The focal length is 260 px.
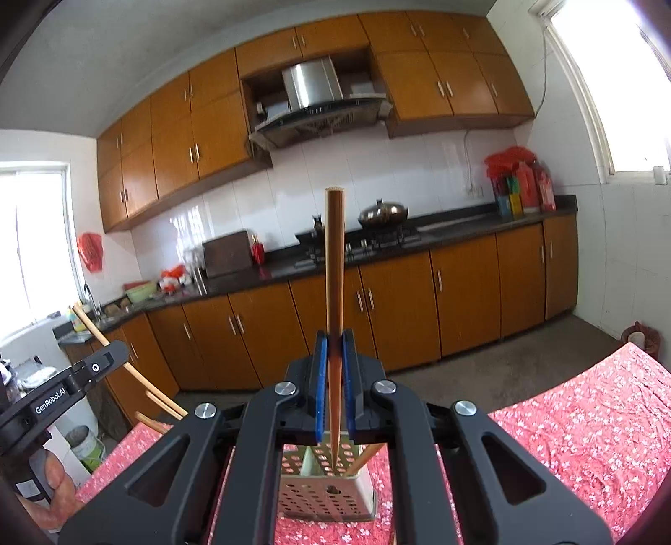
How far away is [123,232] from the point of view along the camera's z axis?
1.87 metres

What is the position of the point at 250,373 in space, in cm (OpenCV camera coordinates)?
(-54.2, 64.9, 151.4)

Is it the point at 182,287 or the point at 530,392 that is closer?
the point at 530,392

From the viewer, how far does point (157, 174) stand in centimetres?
147.9

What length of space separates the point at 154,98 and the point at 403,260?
7.392ft

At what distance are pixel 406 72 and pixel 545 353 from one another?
193.7cm

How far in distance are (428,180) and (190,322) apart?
1.92 m

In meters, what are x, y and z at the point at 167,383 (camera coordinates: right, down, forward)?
(-1.253, 0.827, 1.506)

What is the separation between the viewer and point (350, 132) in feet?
5.55

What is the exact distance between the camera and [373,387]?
0.07 meters

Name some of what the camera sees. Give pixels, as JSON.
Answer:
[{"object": "red floral cloth", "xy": [587, 427]}]

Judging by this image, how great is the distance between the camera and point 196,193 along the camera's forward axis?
1.75 metres

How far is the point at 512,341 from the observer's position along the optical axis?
4.451ft

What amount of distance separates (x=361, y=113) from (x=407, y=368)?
1618mm

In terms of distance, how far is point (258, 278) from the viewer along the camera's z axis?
143.9 cm

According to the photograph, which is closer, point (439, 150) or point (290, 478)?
point (290, 478)

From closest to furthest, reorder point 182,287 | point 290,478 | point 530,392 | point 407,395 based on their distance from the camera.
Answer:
point 407,395, point 290,478, point 530,392, point 182,287

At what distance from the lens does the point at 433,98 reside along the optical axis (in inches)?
49.70
